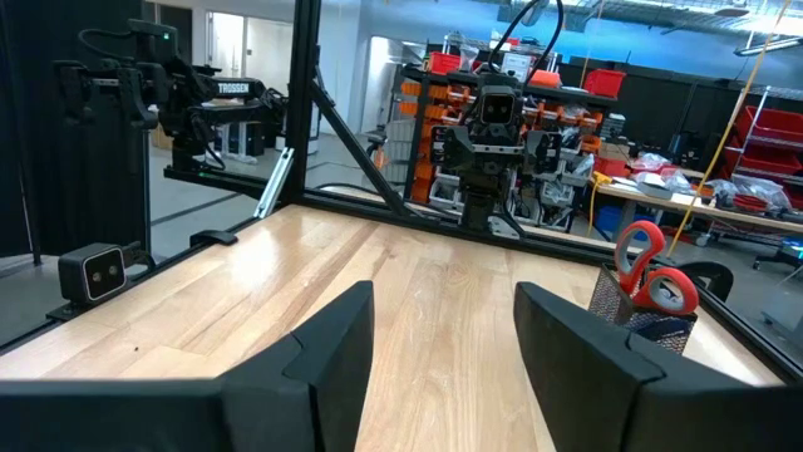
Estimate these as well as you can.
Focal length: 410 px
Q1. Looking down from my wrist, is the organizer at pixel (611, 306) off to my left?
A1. No

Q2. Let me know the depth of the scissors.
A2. 336 millimetres

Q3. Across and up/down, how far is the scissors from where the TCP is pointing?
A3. Right by 198 millimetres / down by 116 millimetres

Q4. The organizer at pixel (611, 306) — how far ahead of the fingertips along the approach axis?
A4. 247 millimetres

